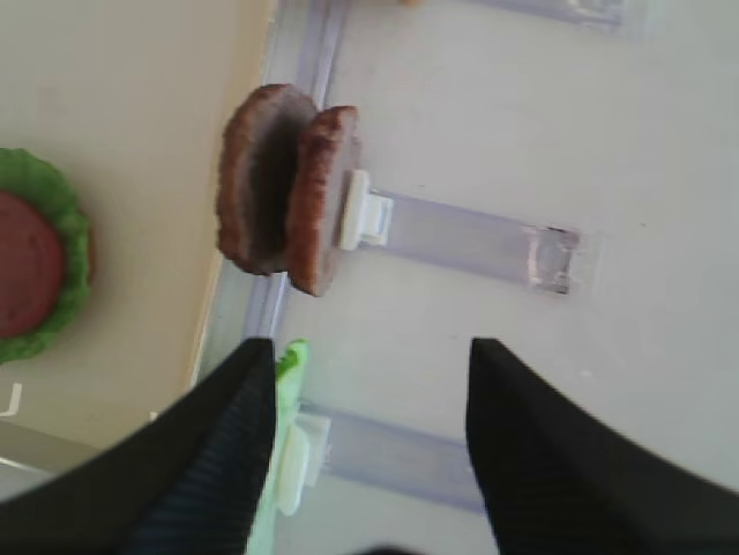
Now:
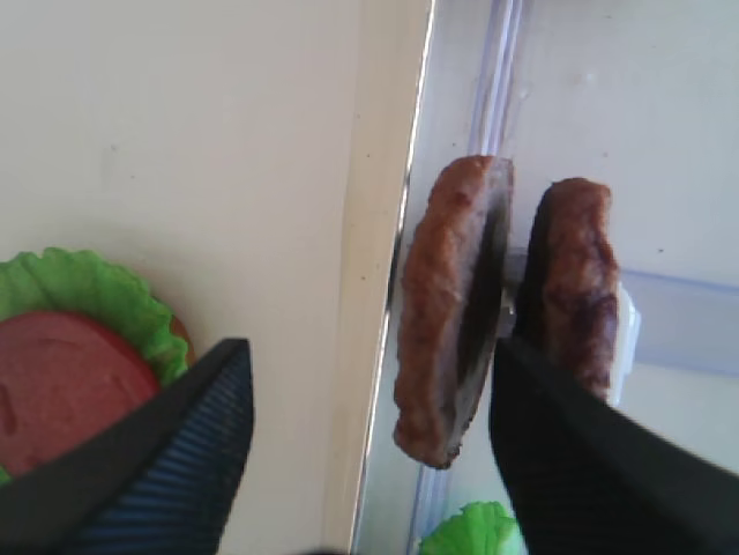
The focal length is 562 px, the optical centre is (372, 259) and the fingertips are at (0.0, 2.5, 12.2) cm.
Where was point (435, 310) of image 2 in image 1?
[236, 145]
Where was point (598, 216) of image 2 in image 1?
[338, 112]
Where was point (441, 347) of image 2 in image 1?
[238, 165]
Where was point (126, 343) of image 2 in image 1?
[43, 217]
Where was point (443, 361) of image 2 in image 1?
[240, 176]
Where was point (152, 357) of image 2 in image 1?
[61, 229]
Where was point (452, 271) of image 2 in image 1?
[249, 125]
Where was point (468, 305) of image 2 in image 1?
[261, 151]
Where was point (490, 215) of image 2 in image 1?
[282, 110]
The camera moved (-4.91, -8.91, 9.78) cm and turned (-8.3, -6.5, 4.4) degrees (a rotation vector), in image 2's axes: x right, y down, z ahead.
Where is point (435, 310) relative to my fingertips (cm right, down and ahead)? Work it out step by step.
Match in image 1: (236, 145)
Lens distortion: small
Without the rotation = (236, 145) rotated by (8.3, 6.5, -4.4) degrees = (286, 69)
Parallax in y = 69 - 310 = -241 px
Pixels from centre = 69 - 259 = -190 px
Depth = (focal length · move down - pixels from centre · move ahead) / parallax = (562 · (-8.91) - (-190) · 9.78) / (-241) = (-5007.42 - (-1858.2)) / (-241) = -3149.22 / (-241) = 13.1 cm
Right of the camera = (x - centre x) · depth / focal length = (435 - 372) · 13.1 / 562 = 1.5 cm
Down from the camera = (y - centre y) · depth / focal length = (310 - 259) · 13.1 / 562 = 1.2 cm
Offset = (right, down, depth) - fingertips = (1.5, 1.2, 13.1) - (0.0, 2.5, 12.2) = (1.5, -1.3, 0.9) cm
Is that point where the fingertips would close? maybe
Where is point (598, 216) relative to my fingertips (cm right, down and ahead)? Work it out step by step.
Match in image 1: (338, 112)
Lens distortion: small
Without the rotation = (338, 112) rotated by (8.3, 6.5, -4.4) degrees = (387, 22)
Parallax in x = 387 - 598 = -211 px
Pixels from centre = 387 - 372 = 15 px
Depth = (focal length · move right - pixels from centre · move ahead) / parallax = (562 · (-4.91) - 15 · 9.78) / (-211) = (-2759.42 - 146.7) / (-211) = -2906.12 / (-211) = 13.8 cm
Right of the camera = (x - centre x) · depth / focal length = (598 - 372) · 13.8 / 562 = 5.5 cm
Down from the camera = (y - centre y) · depth / focal length = (216 - 259) · 13.8 / 562 = -1.1 cm
Offset = (right, down, depth) - fingertips = (5.5, -1.1, 13.8) - (0.0, 2.5, 12.2) = (5.5, -3.6, 1.6) cm
Is that point where the fingertips would close? no
